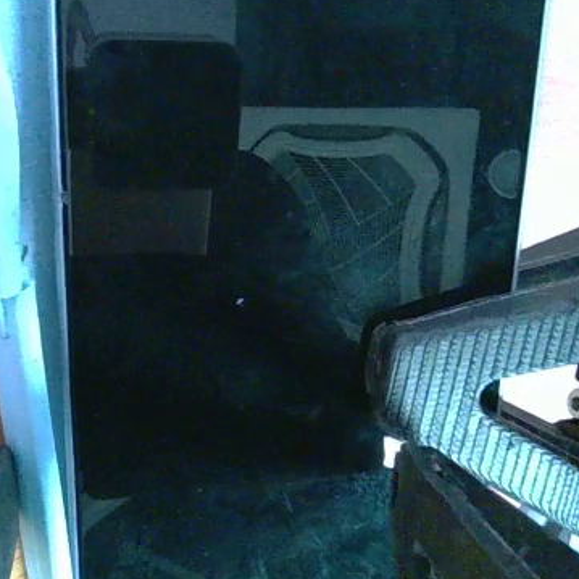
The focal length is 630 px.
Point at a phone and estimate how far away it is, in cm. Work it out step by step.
Pixel: (299, 55)
Opposite edges: (66, 260), (515, 260)
Size in pixels = 515 − 66 = 449 px
Real size ≈ 6.7 cm
Distance from the camera = focal length × real size / size in pixels = 630 × 6.7 / 449 = 9.4 cm
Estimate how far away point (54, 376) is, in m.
0.091
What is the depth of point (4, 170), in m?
0.083
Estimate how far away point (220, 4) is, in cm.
8.2
